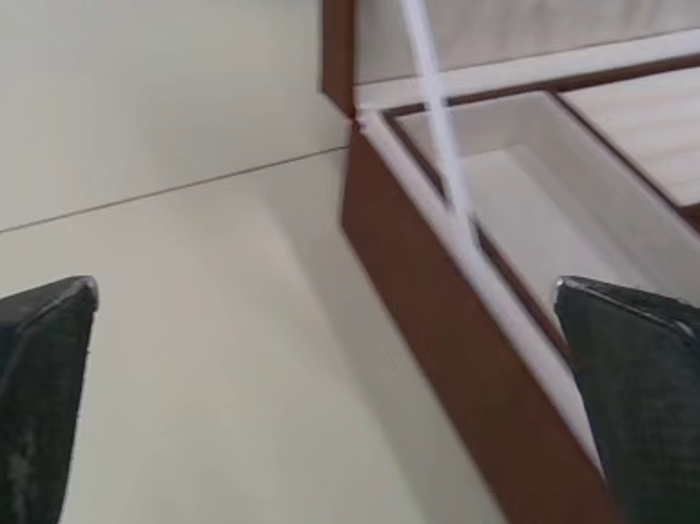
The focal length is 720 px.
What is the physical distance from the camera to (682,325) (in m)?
0.080

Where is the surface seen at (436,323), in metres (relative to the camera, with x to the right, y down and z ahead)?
(0.027, 0.019, 0.232)

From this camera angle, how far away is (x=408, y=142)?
239 millimetres

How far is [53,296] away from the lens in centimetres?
8.3

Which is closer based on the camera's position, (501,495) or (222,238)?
(501,495)

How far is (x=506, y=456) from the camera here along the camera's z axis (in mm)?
205

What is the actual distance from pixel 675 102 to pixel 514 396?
0.141 metres

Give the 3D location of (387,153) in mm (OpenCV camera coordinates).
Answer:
(12, -37, 242)

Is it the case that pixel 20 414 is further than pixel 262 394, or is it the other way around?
pixel 262 394

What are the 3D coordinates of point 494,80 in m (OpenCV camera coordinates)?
(0.054, -0.069, 0.277)

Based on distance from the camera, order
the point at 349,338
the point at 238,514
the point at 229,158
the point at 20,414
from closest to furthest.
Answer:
the point at 20,414 → the point at 238,514 → the point at 349,338 → the point at 229,158

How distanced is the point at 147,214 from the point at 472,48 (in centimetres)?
14.8

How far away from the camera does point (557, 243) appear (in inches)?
9.50

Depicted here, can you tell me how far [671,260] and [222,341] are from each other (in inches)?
5.78

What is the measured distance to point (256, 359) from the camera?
0.253 meters

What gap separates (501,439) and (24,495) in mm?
156

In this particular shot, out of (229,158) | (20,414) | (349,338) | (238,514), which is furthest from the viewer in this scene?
(229,158)

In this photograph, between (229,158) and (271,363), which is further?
(229,158)

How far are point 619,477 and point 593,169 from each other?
6.78 inches

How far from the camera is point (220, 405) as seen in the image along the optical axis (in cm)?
23.9

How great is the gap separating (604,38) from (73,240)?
23.5cm

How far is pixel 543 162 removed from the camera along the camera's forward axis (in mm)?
265

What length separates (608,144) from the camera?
248 millimetres
